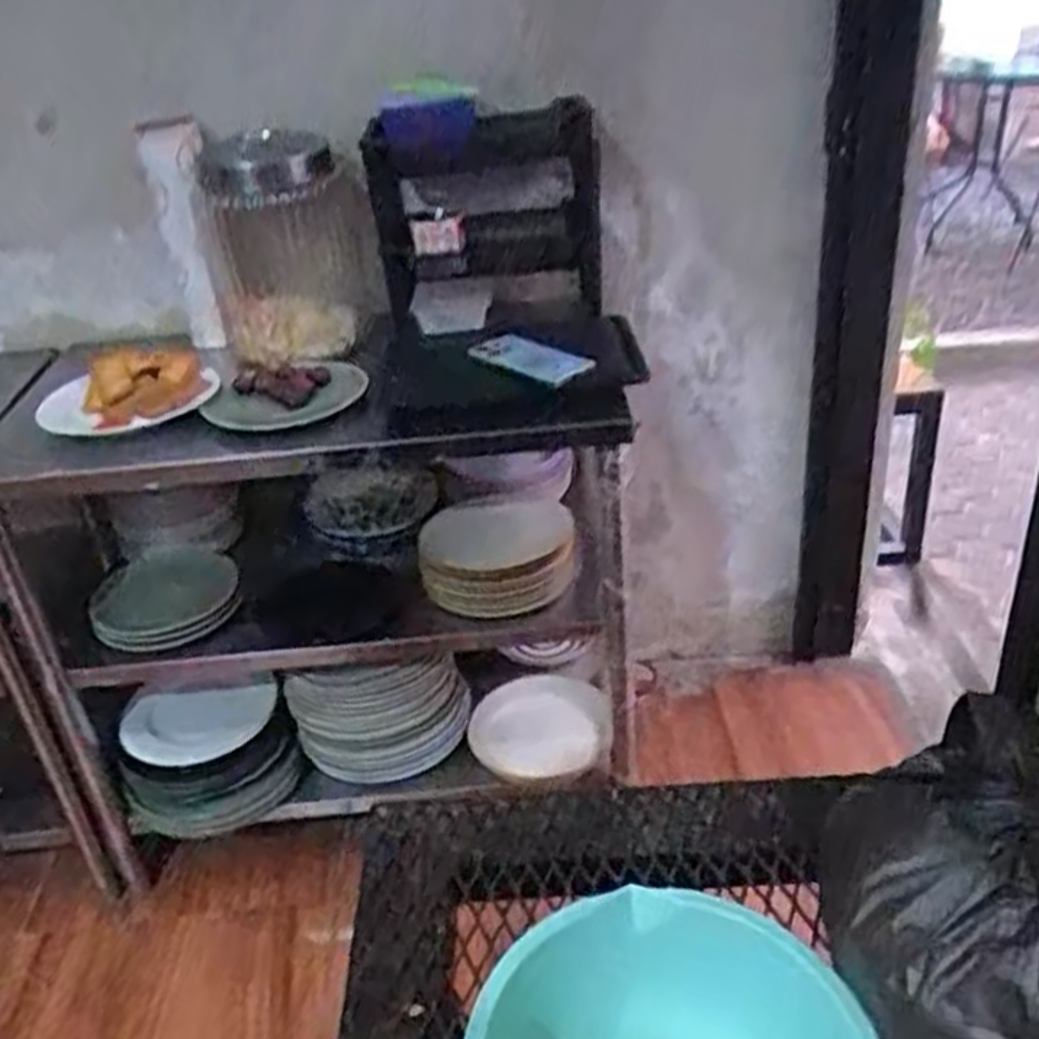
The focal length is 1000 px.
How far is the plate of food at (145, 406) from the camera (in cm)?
128.2
